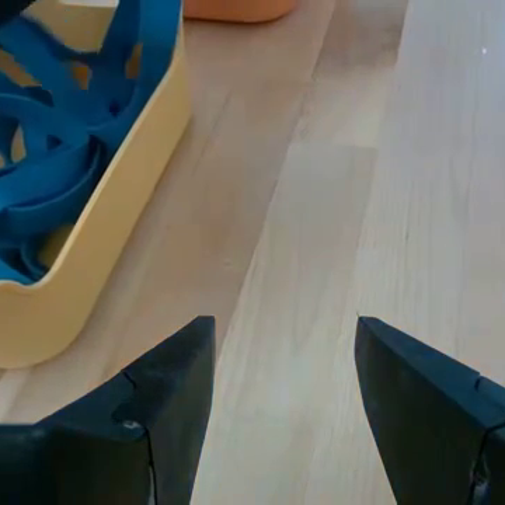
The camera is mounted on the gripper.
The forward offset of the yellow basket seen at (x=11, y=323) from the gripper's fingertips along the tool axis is four centimetres.
